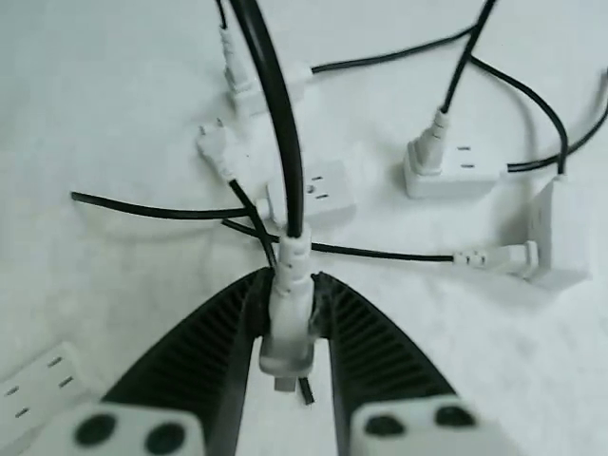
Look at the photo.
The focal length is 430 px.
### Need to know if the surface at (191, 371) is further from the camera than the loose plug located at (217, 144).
nope

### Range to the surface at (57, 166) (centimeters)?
Looks like 28.2 centimeters.

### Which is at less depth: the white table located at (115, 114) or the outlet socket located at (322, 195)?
The outlet socket, it seems.

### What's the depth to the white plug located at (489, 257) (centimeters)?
About 21.3 centimeters from the camera.

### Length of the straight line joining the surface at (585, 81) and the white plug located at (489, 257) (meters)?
I get 0.152 meters.

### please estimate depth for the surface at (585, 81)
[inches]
Approximately 10.8 inches.

